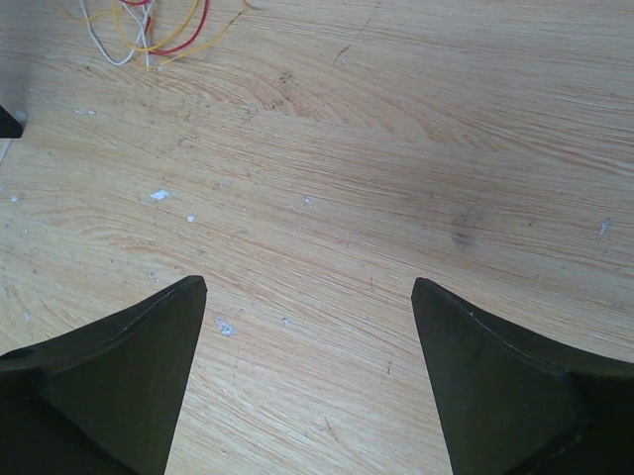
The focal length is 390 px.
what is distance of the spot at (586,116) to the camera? 21.8 cm.
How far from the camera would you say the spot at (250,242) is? 27.4 cm.
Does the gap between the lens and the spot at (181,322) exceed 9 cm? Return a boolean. True
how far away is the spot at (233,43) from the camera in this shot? 29.3 cm.
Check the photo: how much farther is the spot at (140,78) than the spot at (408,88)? 6.7 cm.
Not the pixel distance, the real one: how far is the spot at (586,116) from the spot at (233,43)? 24.3 cm.
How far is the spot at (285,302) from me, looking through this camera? 26.2 cm.
